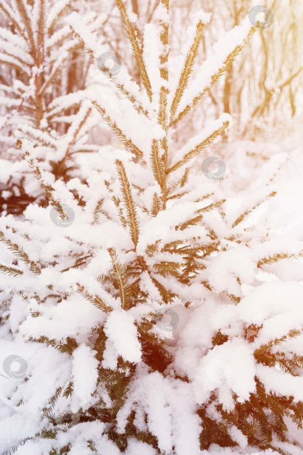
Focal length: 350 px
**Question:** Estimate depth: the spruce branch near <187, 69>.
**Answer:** approximately 79.6 centimetres

